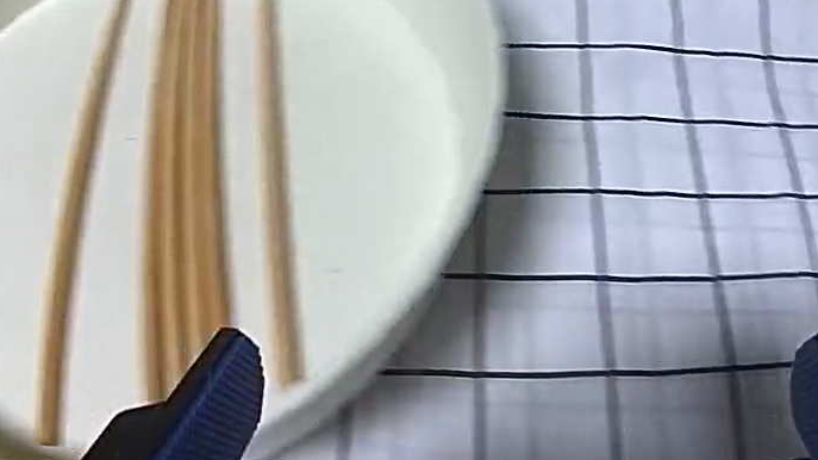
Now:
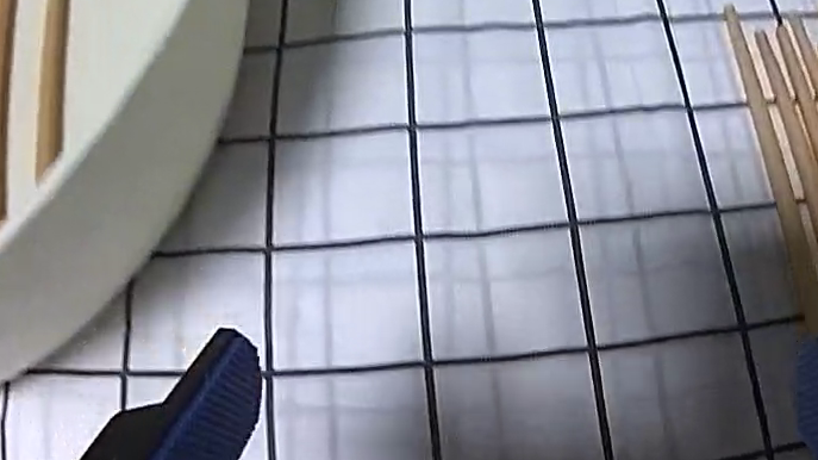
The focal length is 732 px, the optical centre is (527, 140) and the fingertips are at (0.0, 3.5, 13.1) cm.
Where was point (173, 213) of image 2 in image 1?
[402, 340]
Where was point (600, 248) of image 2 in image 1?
[749, 388]
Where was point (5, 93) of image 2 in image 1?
[221, 208]
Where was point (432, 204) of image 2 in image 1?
[621, 347]
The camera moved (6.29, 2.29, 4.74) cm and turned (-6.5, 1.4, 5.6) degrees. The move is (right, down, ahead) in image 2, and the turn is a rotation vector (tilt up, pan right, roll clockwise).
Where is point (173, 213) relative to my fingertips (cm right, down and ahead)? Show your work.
Same point in image 1: (402, 340)
Lens distortion: too large to triangulate
Depth by eye ≈ 19.9 cm
Right of the camera ≈ -10.6 cm
Down from the camera ≈ 2.2 cm
Offset = (right, down, depth) − fingertips = (-10.6, 2.2, 19.9) − (0.0, 3.5, 13.1) = (-10.6, -1.3, 6.8) cm
Is that point where the fingertips would close? no
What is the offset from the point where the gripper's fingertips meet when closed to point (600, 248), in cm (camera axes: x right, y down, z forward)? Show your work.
Same point in image 1: (749, 388)
Lens distortion: too large to triangulate
Depth by eye ≈ 22.0 cm
Right of the camera = (x − centre x) × depth ÷ focal length = (600 − 527) × 22.0 ÷ 732 = 2.2 cm
Down from the camera = (y − centre y) × depth ÷ focal length = (248 − 140) × 22.0 ÷ 732 = 3.2 cm
Offset = (right, down, depth) − fingertips = (2.2, 3.2, 22.0) − (0.0, 3.5, 13.1) = (2.2, -0.3, 8.9) cm
Is that point where the fingertips would close? no
